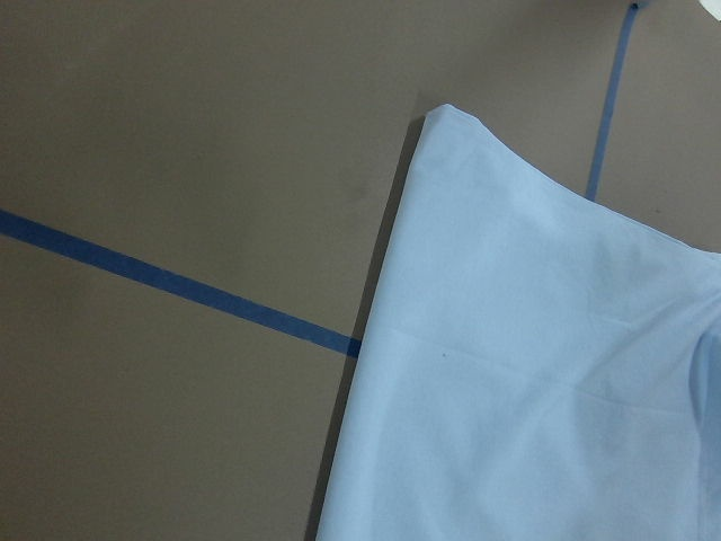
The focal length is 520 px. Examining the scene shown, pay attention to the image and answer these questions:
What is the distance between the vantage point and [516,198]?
36.2cm

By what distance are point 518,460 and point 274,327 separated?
186mm

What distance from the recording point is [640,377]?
395 mm

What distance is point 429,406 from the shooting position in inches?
12.48

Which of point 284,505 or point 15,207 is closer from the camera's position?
point 15,207

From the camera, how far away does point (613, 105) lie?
41.5 centimetres

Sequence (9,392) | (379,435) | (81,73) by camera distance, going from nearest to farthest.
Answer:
(9,392) → (81,73) → (379,435)

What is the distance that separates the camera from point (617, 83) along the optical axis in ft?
1.377

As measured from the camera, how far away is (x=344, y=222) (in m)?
0.306

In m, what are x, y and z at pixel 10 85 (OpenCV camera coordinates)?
(-0.162, -0.087, 0.240)

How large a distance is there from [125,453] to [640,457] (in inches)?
13.80

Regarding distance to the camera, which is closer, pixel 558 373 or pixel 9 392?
pixel 9 392

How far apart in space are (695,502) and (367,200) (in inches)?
13.79

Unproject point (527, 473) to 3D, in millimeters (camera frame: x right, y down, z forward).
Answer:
(109, 131, 343)

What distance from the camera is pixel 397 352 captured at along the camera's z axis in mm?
309

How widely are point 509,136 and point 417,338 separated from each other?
160 millimetres

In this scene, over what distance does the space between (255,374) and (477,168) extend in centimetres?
19.5

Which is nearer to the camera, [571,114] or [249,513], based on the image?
[249,513]

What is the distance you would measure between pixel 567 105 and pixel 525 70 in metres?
0.044

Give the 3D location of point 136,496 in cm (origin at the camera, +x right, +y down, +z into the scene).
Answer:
(-10.5, 10.5, 24.6)

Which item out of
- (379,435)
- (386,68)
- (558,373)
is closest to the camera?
(379,435)

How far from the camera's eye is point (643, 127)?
0.427 meters

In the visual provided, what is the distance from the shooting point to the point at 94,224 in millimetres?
250
